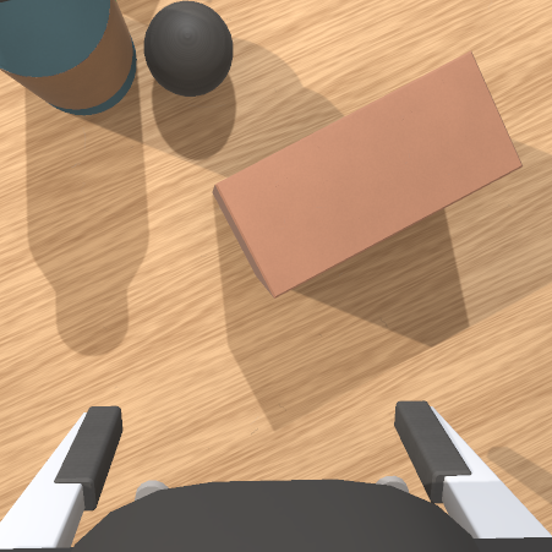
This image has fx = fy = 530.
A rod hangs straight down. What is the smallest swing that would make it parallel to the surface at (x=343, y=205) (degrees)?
90
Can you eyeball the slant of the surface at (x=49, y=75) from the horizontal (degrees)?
90
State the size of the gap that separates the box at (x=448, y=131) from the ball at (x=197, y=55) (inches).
1.6
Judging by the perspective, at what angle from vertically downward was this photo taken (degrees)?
10
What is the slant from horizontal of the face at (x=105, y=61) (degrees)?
90
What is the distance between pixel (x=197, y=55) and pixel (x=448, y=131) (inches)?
4.1
